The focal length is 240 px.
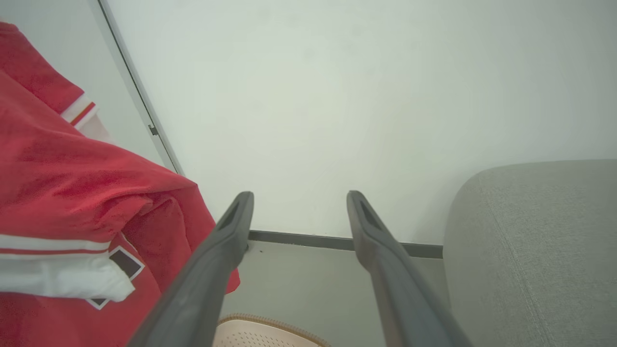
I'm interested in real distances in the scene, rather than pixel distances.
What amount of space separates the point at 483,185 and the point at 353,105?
304 millimetres

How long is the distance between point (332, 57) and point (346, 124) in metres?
0.146

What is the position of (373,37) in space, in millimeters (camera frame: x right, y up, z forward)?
(124, 304, 457)

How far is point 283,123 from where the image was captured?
62.2cm

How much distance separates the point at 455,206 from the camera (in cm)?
49.1

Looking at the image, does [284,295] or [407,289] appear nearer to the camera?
[407,289]

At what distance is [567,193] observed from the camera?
1.019 ft

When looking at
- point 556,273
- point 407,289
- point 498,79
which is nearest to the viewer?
point 407,289

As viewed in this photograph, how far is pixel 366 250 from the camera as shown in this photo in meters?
0.086

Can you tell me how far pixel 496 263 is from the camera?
29.2 cm

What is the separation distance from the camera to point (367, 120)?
54.5cm

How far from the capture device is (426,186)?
0.574 meters

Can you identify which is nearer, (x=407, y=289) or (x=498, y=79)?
(x=407, y=289)

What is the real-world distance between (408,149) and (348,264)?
394 mm

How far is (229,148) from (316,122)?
12.01 inches

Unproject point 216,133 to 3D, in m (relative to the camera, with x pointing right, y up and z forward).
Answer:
(-0.284, 0.181, 0.719)

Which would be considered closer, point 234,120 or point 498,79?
point 498,79

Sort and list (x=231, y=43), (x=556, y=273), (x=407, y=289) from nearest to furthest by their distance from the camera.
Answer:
1. (x=407, y=289)
2. (x=556, y=273)
3. (x=231, y=43)

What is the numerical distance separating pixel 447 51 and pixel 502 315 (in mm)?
435

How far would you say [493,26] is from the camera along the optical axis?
15.12 inches

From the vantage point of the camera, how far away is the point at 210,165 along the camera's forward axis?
0.799 metres

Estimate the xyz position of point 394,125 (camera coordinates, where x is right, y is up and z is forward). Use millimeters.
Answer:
(188, 152, 528)

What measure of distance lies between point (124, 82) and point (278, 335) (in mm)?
819
